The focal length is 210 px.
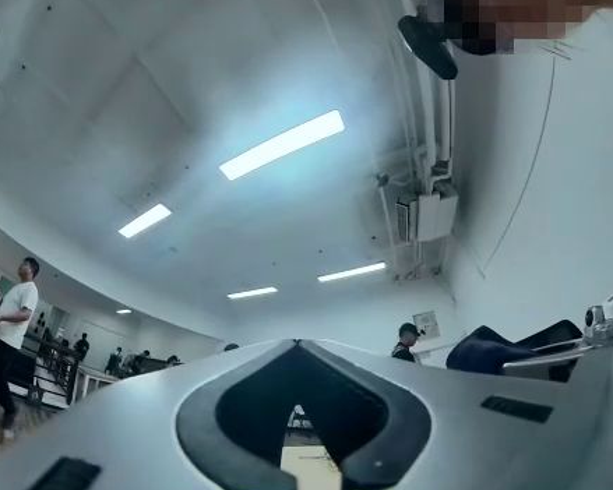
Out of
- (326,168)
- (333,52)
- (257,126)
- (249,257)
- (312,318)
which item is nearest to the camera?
(333,52)

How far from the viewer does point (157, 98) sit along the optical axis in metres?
1.845

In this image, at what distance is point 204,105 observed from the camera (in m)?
2.014

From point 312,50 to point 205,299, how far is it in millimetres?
5657

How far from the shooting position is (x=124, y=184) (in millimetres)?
2695

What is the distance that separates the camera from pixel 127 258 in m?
3.473

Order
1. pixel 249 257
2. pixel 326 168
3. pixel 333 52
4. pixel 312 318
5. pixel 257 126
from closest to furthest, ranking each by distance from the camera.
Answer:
1. pixel 333 52
2. pixel 257 126
3. pixel 326 168
4. pixel 249 257
5. pixel 312 318

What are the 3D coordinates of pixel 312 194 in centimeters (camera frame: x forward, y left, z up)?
(303.3, -8.4, 74.2)

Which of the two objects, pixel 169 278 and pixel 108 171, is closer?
pixel 108 171

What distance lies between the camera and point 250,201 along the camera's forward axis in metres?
3.122

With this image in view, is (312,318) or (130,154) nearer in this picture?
(130,154)

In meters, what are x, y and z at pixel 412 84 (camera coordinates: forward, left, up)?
(1.814, -1.183, 1.752)

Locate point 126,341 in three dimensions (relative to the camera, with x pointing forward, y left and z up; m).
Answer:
(5.952, 6.607, -3.663)

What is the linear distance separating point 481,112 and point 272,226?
126.92 inches

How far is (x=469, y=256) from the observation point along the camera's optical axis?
268.1cm

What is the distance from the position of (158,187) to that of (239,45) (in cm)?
240.4

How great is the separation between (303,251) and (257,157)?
258.2 cm

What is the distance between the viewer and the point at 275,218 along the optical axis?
3382 mm

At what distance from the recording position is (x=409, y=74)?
1.744 meters

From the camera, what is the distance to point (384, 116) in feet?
7.149

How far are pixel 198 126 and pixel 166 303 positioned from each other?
3835 millimetres

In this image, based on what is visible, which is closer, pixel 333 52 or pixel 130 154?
pixel 333 52

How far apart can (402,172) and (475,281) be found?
1.983 metres
